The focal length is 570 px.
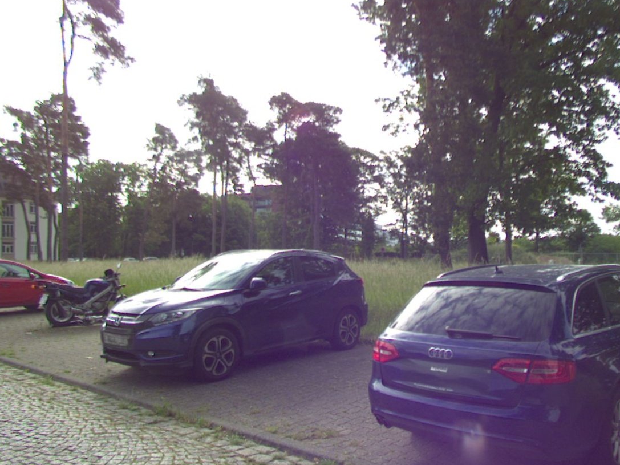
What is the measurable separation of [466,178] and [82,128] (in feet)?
152

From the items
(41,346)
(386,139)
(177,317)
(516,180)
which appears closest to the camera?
(177,317)

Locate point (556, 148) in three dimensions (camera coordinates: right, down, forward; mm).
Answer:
(12897, -4252, 29207)

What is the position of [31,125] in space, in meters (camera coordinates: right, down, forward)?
(-28.82, -10.74, 61.30)

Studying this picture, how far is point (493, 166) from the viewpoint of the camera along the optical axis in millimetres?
28723

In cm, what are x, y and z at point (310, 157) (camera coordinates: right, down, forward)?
(7, -788, 6186)

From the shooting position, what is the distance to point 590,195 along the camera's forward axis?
96.8 feet

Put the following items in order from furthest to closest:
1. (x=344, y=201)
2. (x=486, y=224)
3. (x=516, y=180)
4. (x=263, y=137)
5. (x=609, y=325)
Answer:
(x=263, y=137), (x=344, y=201), (x=486, y=224), (x=516, y=180), (x=609, y=325)

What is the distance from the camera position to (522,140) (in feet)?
102

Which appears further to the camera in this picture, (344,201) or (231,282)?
(344,201)

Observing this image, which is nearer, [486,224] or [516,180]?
[516,180]

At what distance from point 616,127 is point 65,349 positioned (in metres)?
30.3

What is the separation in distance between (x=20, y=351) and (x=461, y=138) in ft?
66.3

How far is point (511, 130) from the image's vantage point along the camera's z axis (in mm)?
27016

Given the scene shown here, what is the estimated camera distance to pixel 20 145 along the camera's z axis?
8212 cm

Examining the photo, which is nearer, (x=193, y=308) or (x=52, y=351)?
(x=193, y=308)

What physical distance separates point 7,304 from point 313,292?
10362 mm

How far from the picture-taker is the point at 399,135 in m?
35.5

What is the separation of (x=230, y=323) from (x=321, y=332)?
1727mm

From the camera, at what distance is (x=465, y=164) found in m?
25.6

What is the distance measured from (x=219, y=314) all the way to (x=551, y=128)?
87.9ft

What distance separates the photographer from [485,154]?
3308 cm

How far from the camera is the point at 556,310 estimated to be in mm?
3605
